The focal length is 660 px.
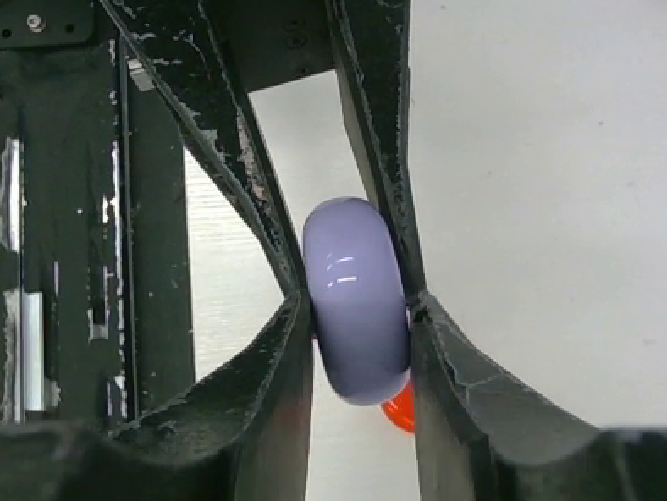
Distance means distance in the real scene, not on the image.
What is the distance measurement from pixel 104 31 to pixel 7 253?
15.2 centimetres

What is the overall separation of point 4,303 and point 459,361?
14.74 inches

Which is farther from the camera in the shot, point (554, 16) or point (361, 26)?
point (554, 16)

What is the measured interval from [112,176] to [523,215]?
0.846 ft

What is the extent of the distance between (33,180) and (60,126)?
0.124 ft

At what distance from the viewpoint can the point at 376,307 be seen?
0.487ft

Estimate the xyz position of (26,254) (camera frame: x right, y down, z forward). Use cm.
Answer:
(-18.6, 0.2, 41.1)

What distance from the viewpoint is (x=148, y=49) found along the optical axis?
13.5 cm

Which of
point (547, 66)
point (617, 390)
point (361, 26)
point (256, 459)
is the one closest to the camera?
point (256, 459)

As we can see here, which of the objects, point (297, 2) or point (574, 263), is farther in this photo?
point (574, 263)

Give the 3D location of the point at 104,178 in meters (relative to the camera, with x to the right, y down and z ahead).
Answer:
(-0.142, -0.045, 0.418)

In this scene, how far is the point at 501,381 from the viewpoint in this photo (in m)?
0.093

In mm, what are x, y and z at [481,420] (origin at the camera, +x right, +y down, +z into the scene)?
(18, 20, 78)

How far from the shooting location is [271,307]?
0.406 m

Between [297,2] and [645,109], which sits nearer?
[297,2]

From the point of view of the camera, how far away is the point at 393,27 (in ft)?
0.462

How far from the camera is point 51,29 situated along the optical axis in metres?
0.424

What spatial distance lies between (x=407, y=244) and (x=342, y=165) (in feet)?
0.852

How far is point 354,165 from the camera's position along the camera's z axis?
41.5 cm

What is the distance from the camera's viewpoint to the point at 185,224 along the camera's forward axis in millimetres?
416

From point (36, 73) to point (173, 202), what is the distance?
12.2 cm

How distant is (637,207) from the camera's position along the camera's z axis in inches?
15.95

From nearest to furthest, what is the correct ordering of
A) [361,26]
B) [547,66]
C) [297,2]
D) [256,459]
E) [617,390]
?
[256,459], [361,26], [297,2], [617,390], [547,66]
